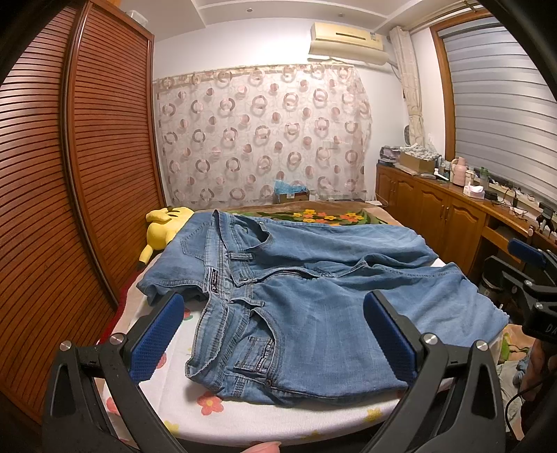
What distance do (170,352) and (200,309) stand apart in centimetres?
9.5

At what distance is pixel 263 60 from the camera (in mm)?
1608

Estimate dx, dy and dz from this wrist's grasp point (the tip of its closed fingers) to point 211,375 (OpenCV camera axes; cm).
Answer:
(-7.1, 12.6, 7.4)

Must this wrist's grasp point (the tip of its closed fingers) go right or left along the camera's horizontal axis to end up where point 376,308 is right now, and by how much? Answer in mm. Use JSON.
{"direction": "right", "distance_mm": 51}

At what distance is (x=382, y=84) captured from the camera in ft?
5.598

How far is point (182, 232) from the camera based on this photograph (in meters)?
0.459

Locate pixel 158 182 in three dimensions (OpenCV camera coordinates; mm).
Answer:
(-717, -335, 1190)

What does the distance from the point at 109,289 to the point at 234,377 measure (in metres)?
0.766

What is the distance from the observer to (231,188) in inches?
83.60

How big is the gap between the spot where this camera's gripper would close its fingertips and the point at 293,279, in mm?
236

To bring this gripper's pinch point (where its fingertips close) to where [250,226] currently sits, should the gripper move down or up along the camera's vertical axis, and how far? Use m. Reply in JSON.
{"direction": "up", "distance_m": 0.057}

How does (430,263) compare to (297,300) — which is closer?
(297,300)

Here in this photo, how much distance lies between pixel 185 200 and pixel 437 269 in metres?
2.245

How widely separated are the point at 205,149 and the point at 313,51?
147.0cm

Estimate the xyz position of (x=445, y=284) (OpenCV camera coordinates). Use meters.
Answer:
(0.328, 0.093, 0.308)

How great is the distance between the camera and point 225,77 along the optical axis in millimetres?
1655

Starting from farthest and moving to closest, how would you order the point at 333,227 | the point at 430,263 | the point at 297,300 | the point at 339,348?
the point at 333,227 → the point at 430,263 → the point at 297,300 → the point at 339,348

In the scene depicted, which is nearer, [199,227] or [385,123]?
[199,227]

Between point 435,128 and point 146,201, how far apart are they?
2.437 m

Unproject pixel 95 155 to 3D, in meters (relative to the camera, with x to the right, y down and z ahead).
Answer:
(-0.706, -0.316, 0.596)

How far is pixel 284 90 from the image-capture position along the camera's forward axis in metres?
1.754

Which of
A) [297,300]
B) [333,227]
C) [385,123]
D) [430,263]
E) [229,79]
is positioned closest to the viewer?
[297,300]

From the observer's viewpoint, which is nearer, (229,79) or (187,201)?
(229,79)

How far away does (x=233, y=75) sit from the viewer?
165.2cm

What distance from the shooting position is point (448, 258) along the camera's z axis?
1.150 metres

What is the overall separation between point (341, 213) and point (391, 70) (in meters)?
1.917

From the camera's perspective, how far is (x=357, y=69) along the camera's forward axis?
5.416 feet
